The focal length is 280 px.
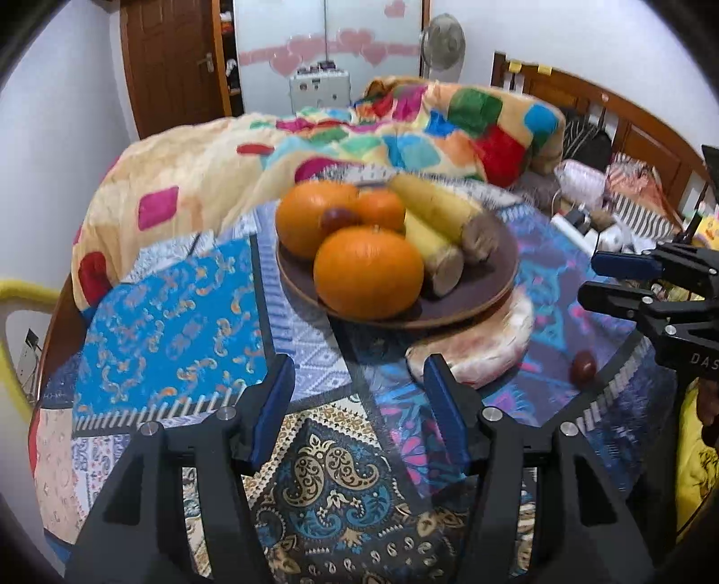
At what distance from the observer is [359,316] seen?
15.0cm

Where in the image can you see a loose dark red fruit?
(583, 366)

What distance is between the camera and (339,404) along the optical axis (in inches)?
5.61

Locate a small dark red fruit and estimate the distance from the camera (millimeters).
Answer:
[337,218], 165 millimeters

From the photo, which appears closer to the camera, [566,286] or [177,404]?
[177,404]

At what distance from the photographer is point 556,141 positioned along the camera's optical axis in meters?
0.511

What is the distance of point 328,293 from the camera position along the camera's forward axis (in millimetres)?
144

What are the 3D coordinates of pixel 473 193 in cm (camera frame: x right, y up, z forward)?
(13.1, 11.2, 28.8)

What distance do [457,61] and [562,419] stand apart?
2049 millimetres

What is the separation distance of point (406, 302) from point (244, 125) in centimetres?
80.6

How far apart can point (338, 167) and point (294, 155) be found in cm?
8.3

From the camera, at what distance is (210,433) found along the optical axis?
63 mm

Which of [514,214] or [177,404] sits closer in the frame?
[177,404]

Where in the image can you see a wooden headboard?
(605, 109)

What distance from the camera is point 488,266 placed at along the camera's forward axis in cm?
19.6

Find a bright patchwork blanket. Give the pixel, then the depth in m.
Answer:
[404,135], 0.560 m

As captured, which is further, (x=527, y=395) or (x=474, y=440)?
(x=527, y=395)

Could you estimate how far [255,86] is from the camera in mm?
1400

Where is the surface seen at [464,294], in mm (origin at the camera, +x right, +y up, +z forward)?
(70, -3, 176)

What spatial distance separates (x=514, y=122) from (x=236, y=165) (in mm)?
609

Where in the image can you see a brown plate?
[494,288]

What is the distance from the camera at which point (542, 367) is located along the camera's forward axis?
0.145 metres
